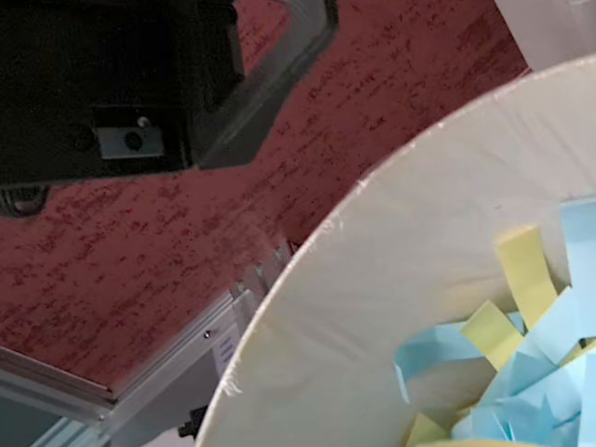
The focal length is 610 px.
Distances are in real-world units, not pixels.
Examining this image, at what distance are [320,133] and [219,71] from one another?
48.3 centimetres

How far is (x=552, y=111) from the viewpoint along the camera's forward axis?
22.5cm

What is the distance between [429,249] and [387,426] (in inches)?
3.02

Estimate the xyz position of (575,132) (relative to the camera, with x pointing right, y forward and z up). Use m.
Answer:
(0.110, 0.229, 0.034)

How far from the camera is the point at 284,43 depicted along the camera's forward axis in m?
0.18

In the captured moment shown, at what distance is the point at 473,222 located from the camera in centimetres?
26.1

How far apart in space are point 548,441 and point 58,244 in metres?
0.60

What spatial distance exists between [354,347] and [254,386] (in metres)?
0.05

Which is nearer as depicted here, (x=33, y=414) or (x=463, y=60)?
(x=463, y=60)

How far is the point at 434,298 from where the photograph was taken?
27.1 centimetres

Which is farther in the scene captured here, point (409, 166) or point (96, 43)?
point (409, 166)

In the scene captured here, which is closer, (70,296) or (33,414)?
(70,296)

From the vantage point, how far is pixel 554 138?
233mm

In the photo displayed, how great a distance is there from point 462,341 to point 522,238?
0.172ft

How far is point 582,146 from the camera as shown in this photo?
0.761ft

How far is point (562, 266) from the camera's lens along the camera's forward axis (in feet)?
0.86

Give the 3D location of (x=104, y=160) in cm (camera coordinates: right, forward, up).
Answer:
(-5.5, 21.0, 1.7)

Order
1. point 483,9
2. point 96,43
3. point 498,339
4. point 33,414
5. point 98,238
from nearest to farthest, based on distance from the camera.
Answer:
point 96,43 → point 498,339 → point 483,9 → point 98,238 → point 33,414

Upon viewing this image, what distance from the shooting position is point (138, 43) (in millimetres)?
223

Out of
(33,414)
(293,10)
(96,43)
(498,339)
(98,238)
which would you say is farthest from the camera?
(33,414)

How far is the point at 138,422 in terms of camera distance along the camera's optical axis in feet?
2.58

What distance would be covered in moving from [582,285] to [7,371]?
683 millimetres

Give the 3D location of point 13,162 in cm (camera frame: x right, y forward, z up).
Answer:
(-7.3, 19.4, 1.4)
